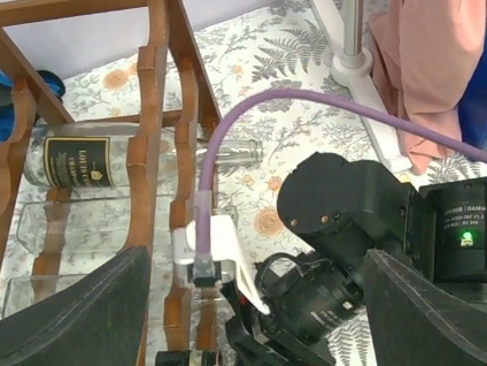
Q: If the camera swivels sideways, in which direction, left or right, does the pink garment seen at (430, 30) get centred before it is lost?
A: Right.
Q: Of the two sideways gaps around the pink garment seen at (430, 30), is the gap to the left border the larger one?
A: Yes.
